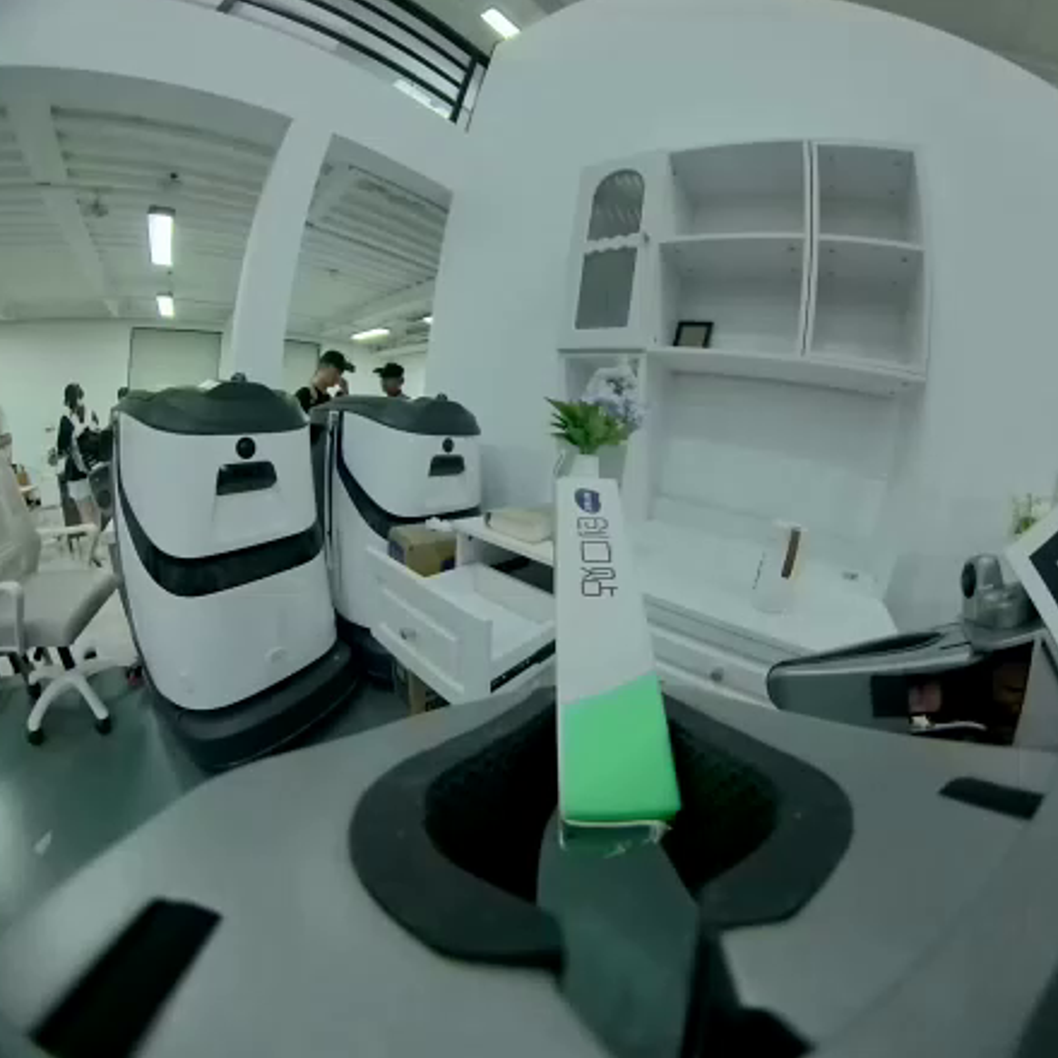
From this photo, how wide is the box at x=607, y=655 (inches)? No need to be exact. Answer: 1
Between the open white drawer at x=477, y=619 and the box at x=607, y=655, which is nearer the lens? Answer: box
